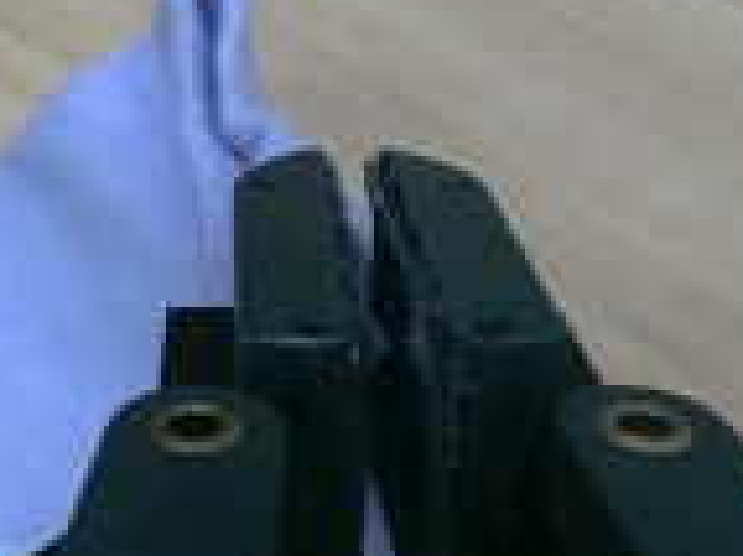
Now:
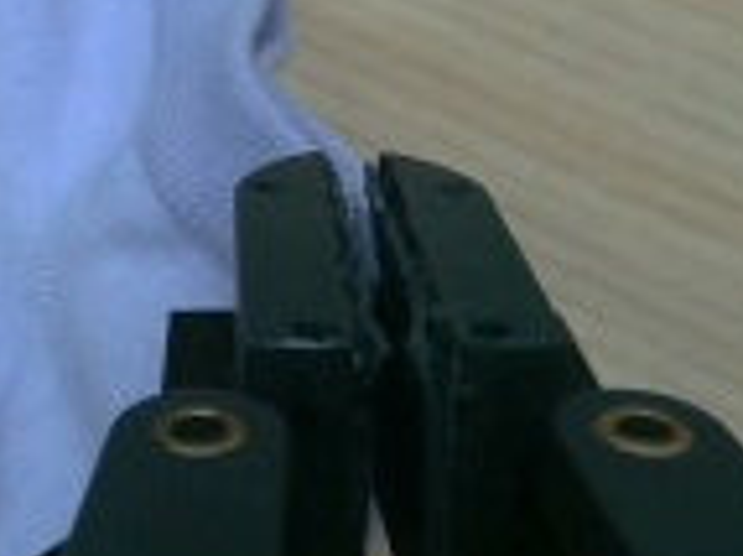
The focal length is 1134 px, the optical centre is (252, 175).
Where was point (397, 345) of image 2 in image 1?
on the gripper
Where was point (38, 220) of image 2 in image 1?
out of view
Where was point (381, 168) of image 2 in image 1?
on the gripper
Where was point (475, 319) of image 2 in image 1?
on the gripper
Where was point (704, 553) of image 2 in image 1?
on the gripper
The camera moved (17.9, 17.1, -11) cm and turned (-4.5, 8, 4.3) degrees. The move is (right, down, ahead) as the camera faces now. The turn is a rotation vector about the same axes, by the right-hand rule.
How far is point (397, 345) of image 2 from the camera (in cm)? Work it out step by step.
Same point in image 1: it moves with the camera, so can't triangulate
Depth: about 8.6 cm
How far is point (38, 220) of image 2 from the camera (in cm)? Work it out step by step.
Same point in image 1: out of view, so can't triangulate
Depth: about 13.6 cm
